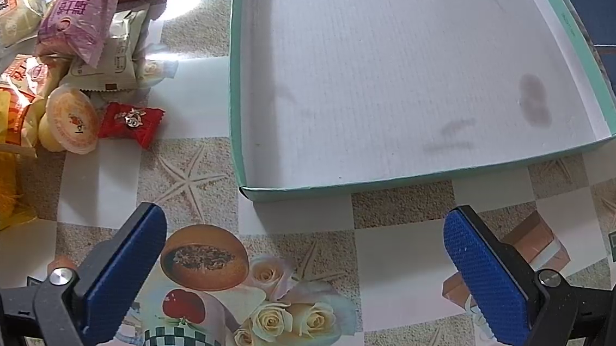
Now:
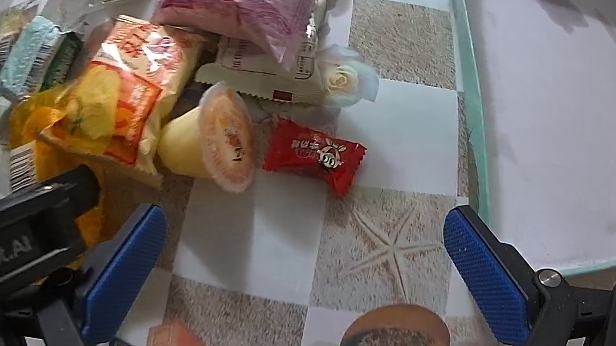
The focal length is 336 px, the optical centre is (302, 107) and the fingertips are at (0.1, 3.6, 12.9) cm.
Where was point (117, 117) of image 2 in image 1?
[9, 117]
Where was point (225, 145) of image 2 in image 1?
[69, 123]
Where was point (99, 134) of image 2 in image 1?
[1, 130]
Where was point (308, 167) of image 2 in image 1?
[123, 130]
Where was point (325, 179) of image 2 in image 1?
[135, 137]
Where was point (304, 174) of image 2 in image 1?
[123, 136]
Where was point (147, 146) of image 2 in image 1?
[25, 131]
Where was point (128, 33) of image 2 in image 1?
[17, 66]
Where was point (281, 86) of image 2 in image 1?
[109, 80]
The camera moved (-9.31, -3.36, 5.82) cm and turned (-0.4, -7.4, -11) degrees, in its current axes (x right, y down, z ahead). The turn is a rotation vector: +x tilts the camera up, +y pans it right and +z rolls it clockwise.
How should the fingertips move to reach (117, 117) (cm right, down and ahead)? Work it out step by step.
Same point in image 1: (9, 117)
Lens distortion: too large to triangulate
Depth by eye ≈ 12.5 cm
Right of the camera ≈ -7.7 cm
Down from the camera ≈ 0.4 cm
From the fingertips = (right, down, depth) − fingertips = (-7.7, 0.4, 12.5) − (0.1, 3.6, 12.9) = (-7.8, -3.2, -0.4) cm
Between the fingers? no
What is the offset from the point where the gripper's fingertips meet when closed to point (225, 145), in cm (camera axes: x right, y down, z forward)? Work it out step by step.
Same point in image 1: (69, 123)
Lens distortion: too large to triangulate
Depth by eye ≈ 13.8 cm
Right of the camera = (x − centre x) × depth / focal length = (225 − 302) × 13.8 / 336 = -3.2 cm
Down from the camera = (y − centre y) × depth / focal length = (145 − 107) × 13.8 / 336 = 1.6 cm
From the fingertips = (right, down, depth) − fingertips = (-3.2, 1.6, 13.8) − (0.1, 3.6, 12.9) = (-3.3, -2.0, 0.9) cm
Between the fingers? maybe
